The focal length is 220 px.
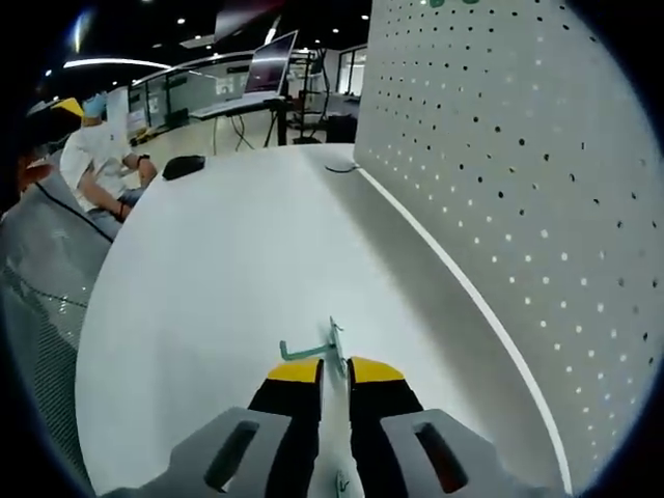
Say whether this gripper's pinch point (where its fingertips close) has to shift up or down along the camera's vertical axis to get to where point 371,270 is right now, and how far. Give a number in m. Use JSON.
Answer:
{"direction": "up", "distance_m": 0.043}

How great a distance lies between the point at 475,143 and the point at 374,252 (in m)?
0.15

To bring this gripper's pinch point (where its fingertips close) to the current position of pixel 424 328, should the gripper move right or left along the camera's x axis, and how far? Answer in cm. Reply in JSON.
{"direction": "right", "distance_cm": 6.2}

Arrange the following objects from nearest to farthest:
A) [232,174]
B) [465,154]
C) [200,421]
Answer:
1. [200,421]
2. [465,154]
3. [232,174]

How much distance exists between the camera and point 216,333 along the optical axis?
0.467 feet

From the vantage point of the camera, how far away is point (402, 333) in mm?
159

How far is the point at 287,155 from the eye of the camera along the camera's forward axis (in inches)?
16.75

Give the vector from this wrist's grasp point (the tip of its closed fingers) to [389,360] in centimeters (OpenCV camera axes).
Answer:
(2.8, 1.9, 1.5)

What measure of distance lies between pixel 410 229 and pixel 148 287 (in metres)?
0.30

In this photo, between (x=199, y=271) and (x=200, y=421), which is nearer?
(x=200, y=421)

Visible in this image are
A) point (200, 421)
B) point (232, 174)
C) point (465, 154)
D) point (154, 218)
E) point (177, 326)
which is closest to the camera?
point (200, 421)

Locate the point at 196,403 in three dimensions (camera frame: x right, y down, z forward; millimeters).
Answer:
(-94, 98, 101)

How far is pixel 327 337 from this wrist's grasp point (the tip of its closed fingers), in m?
0.03

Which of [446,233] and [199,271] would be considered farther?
[446,233]

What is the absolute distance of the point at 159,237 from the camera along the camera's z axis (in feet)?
0.69

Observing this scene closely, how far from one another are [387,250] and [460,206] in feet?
0.30

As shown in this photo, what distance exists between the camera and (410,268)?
0.21 m

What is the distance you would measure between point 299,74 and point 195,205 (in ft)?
17.31

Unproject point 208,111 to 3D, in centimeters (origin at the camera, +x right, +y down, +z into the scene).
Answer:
(-36.9, -42.1, 45.0)

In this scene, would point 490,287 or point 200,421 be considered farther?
point 490,287

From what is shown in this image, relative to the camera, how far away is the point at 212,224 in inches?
9.26

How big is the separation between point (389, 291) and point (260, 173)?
0.29 m

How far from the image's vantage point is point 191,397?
0.335 ft

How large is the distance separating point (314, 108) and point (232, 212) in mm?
4762

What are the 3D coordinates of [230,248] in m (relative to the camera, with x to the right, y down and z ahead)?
(-0.108, -0.009, 0.209)

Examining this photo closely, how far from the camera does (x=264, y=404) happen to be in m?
0.06

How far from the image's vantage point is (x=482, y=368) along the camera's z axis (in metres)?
0.14
